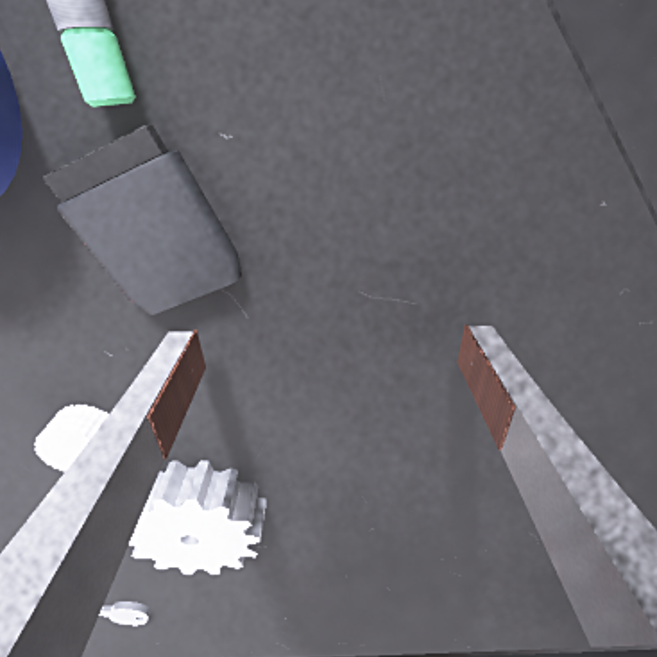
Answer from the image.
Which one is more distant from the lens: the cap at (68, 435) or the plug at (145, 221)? I think the cap.
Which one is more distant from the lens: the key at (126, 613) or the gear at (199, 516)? I think the key.
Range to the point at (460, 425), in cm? Approximately 13.7 centimeters.
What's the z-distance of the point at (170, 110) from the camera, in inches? I'd estimate 3.3 inches.
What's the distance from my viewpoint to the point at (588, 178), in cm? Approximately 9.0 centimeters.
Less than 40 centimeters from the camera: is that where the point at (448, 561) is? yes
